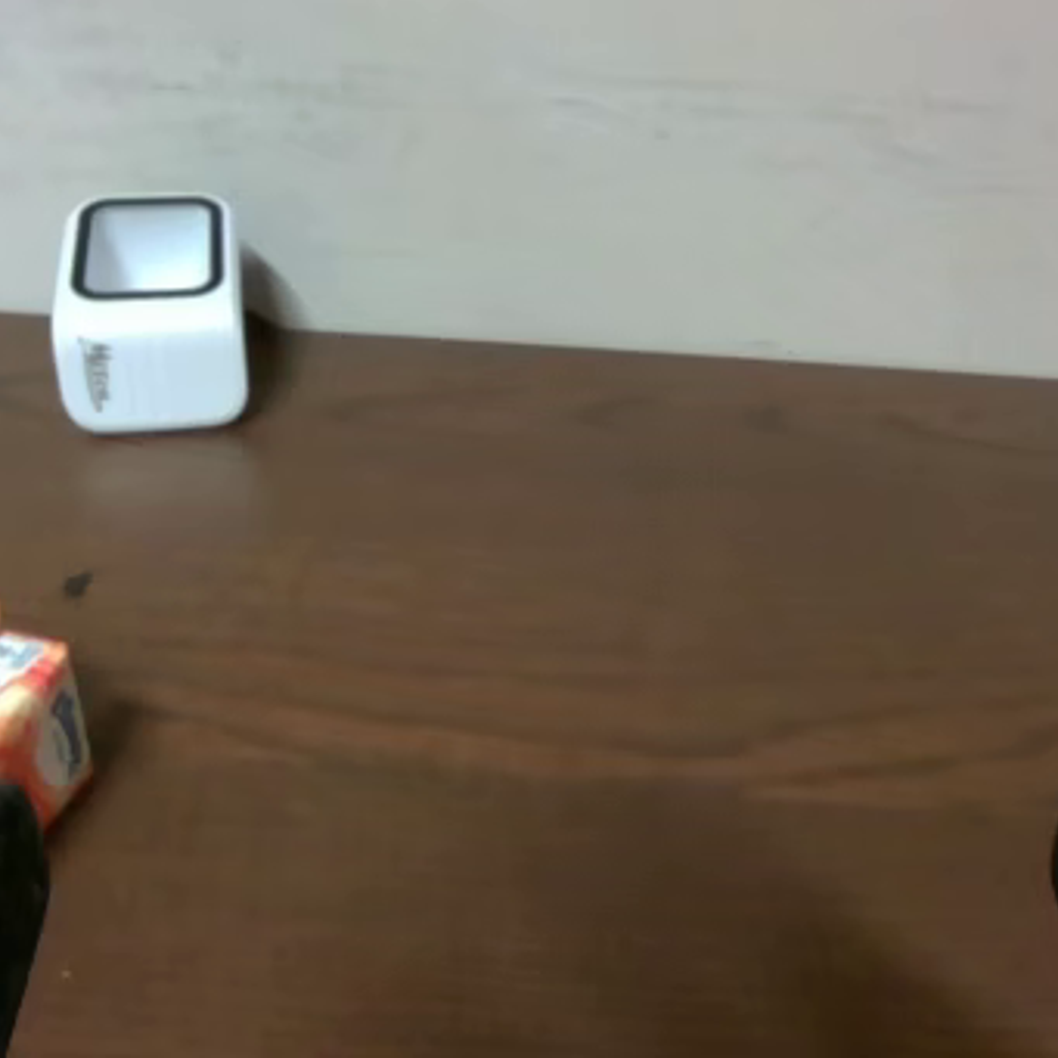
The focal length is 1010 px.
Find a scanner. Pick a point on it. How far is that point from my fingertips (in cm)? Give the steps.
Where the fingertips would meet: at (528, 865), depth: about 9.5 cm
Scanner: at (153, 311), depth: about 47.7 cm
Ahead = object depth - fingertip depth = 47.7 - 9.5 = 38.2 cm
Right of the fingertips: about -17.9 cm
Down from the fingertips: about -12.2 cm
Straight-line distance = sqrt(ahead^2 + right^2 + down^2) = sqrt(38.2^2 + (-17.9)^2 + (-12.2)^2) = 43.9 cm
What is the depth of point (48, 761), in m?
0.278
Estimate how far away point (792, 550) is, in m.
0.435
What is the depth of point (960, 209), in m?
0.564
